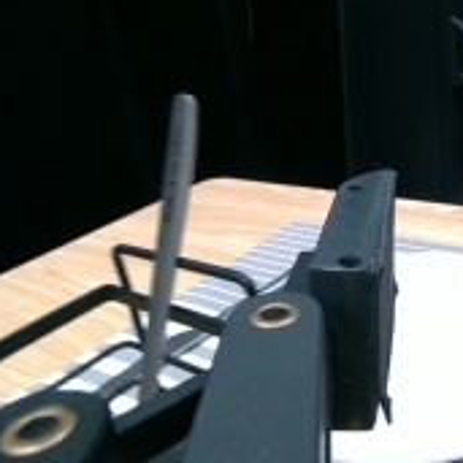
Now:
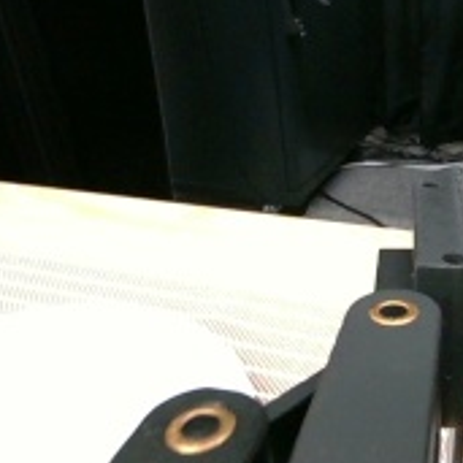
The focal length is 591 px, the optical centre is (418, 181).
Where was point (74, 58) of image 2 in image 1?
[281, 106]
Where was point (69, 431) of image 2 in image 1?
[443, 315]
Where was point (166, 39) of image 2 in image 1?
[355, 90]
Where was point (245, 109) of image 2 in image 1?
[413, 151]
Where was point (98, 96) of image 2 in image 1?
[297, 137]
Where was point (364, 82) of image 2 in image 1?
out of view
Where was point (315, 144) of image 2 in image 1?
out of view
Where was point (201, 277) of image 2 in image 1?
out of view
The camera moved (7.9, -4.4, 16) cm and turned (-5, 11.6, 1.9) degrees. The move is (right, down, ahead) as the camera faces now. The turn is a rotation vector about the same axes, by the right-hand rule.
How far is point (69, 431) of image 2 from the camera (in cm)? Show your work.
In image 1: (443, 315)
Lens distortion: small
Corrected for the turn = (443, 315) rotated by (5, -11.6, -1.9) degrees = (327, 264)
Disparity in x = 327 - 69 = 258 px
Pixels from centre = 327 - 418 = -91 px
Depth = (focal length * move right - pixels from centre * move ahead) / disparity = (591 * 7.9 - (-91) * 16) / 258 = (4668.9 - (-1456)) / 258 = 6124.9 / 258 = 23.7 cm
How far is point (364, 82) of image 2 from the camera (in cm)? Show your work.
In image 1: out of view, so can't triangulate
Depth: about 193.2 cm
